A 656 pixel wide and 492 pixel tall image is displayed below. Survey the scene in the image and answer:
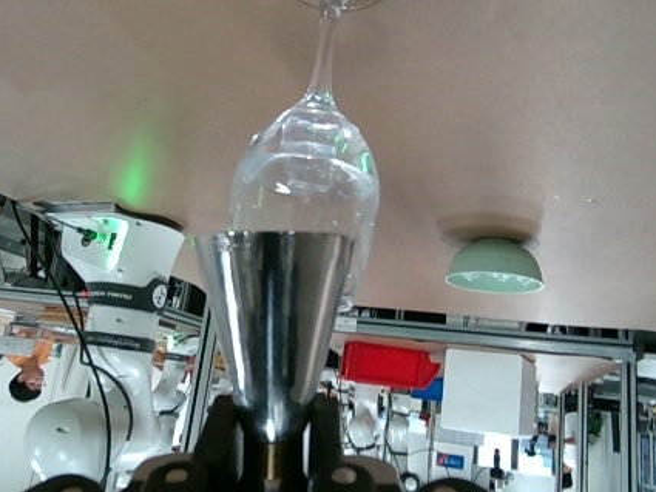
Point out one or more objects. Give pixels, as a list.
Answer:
- glass [311,171]

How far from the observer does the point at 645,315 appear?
1.223 m

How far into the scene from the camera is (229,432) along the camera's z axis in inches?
5.57

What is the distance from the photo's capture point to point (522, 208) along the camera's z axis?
70.4 cm

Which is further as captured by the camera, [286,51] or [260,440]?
[286,51]

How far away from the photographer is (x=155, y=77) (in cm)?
49.7

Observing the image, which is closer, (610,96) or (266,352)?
(266,352)

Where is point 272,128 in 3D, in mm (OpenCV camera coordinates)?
(-28, -59, 297)

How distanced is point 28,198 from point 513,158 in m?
0.734

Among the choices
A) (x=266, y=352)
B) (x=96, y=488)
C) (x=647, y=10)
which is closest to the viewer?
(x=96, y=488)

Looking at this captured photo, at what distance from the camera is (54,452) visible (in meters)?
0.829

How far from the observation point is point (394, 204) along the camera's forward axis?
74.6 centimetres

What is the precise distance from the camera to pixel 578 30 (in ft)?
1.231

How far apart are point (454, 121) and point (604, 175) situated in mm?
180

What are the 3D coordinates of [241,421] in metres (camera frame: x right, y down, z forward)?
(-0.021, 0.043, 0.146)

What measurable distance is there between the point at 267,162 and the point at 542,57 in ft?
0.755

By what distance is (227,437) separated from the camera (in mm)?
139

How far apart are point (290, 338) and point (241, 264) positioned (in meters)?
0.020
